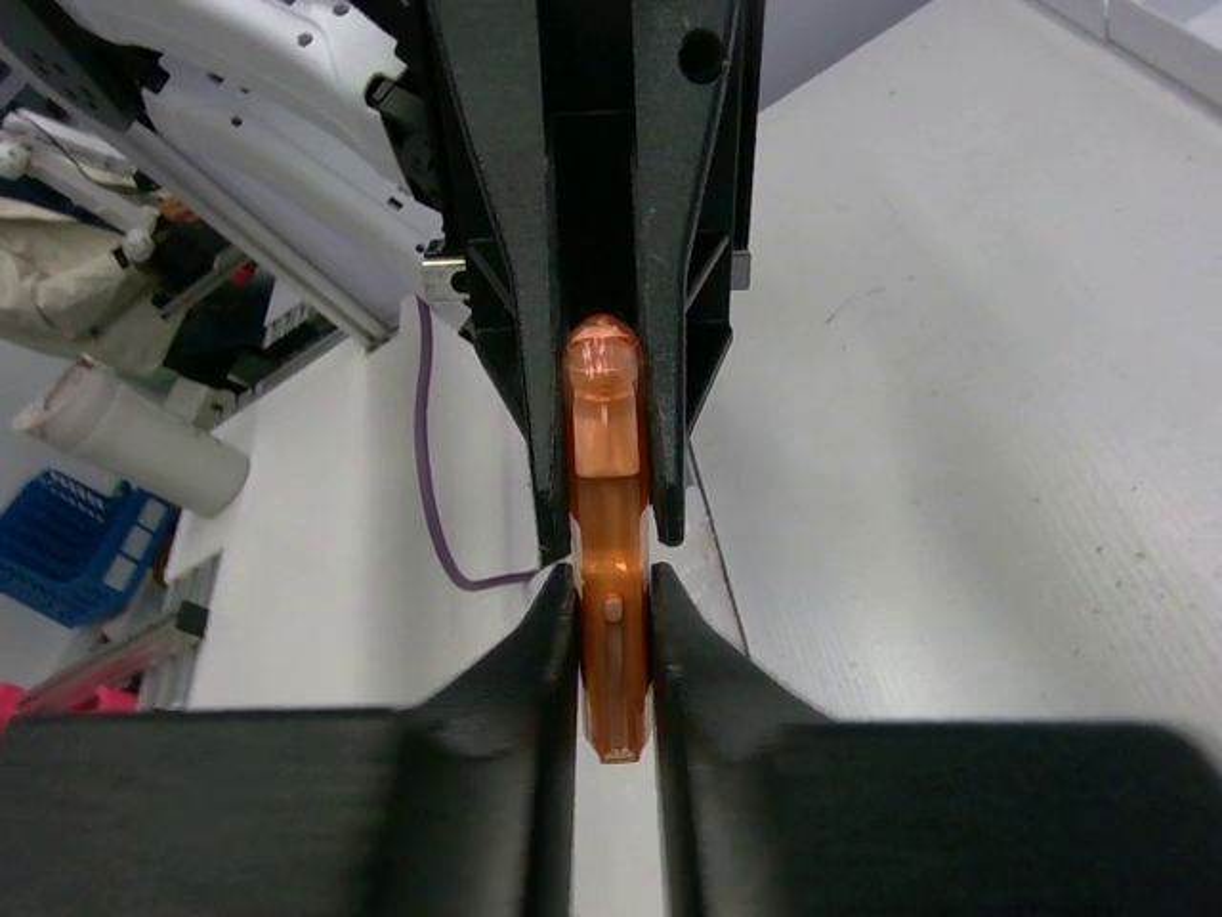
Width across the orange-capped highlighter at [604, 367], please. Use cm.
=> about 1.1 cm
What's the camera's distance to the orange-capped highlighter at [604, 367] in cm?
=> about 11.1 cm
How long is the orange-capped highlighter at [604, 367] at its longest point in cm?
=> about 7.2 cm
